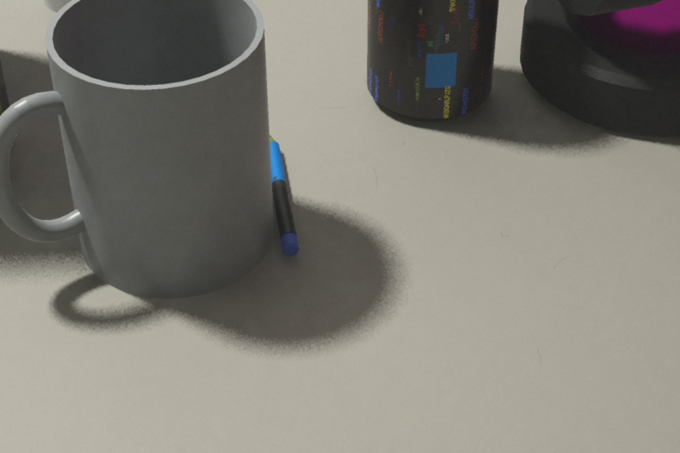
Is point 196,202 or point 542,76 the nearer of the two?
point 196,202

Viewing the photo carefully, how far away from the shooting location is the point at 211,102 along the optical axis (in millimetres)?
524

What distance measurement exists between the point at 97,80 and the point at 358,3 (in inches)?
11.62

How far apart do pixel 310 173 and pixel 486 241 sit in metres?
0.099

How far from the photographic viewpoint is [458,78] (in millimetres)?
665

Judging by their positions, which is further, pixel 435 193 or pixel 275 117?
pixel 275 117

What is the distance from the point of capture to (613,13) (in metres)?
0.669

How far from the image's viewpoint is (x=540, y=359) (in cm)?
55.2

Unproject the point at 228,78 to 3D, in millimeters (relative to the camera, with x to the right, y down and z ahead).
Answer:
(-45, -60, 523)

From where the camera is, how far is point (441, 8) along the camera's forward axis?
2.086 ft

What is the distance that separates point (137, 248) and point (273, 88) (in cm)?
17.7

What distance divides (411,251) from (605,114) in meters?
0.140

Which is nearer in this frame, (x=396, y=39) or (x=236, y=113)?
(x=236, y=113)

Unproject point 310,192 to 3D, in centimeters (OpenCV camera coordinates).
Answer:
(-1.4, -1.7, 64.0)

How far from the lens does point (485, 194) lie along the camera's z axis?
639mm

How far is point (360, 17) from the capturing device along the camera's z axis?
2.520ft

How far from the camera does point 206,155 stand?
1.766ft
